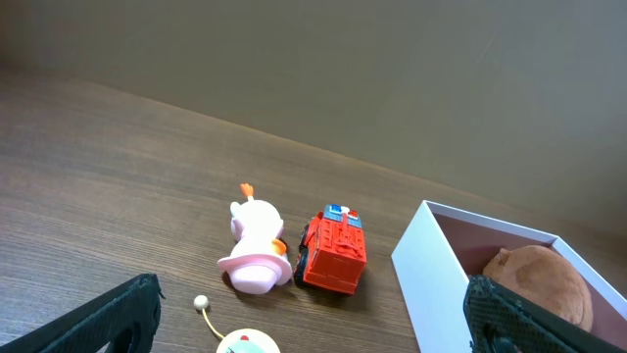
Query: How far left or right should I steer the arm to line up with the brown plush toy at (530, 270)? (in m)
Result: right: 0.237 metres
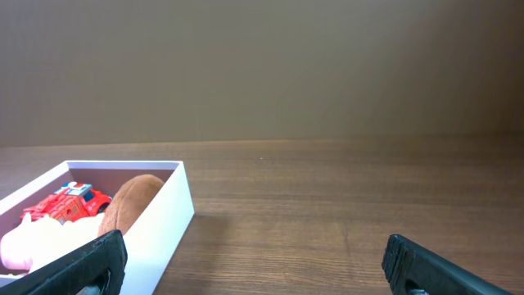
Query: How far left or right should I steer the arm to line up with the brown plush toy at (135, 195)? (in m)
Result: left: 0.146 metres
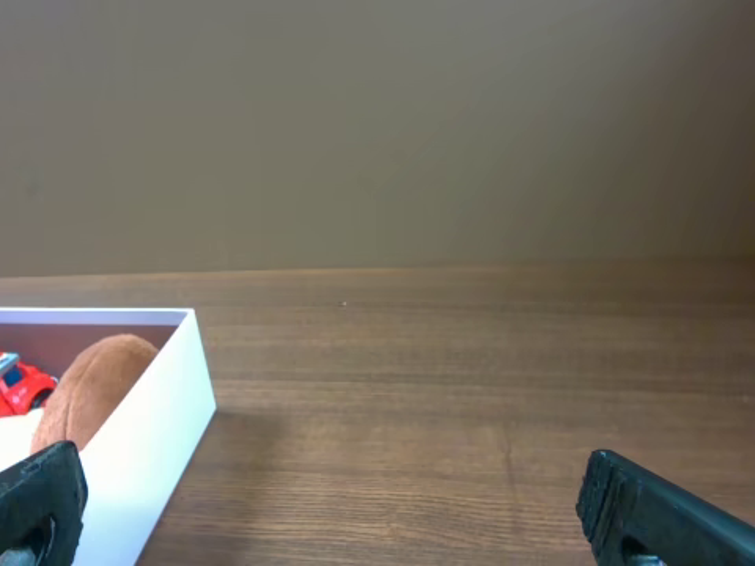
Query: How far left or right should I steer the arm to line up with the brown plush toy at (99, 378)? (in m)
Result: left: 0.148 metres
